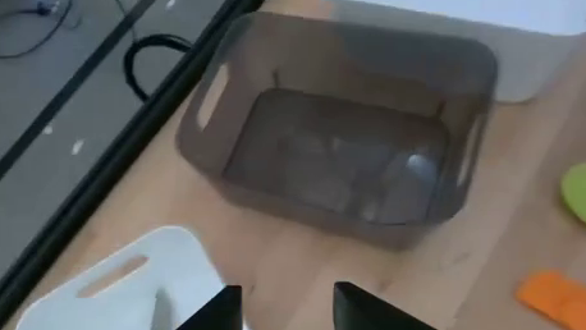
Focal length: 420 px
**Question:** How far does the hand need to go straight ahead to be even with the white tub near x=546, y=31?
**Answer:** Approximately 19.1 cm

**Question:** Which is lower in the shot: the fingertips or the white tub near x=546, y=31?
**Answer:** The fingertips

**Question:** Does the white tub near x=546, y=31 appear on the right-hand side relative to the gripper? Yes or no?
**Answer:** Yes

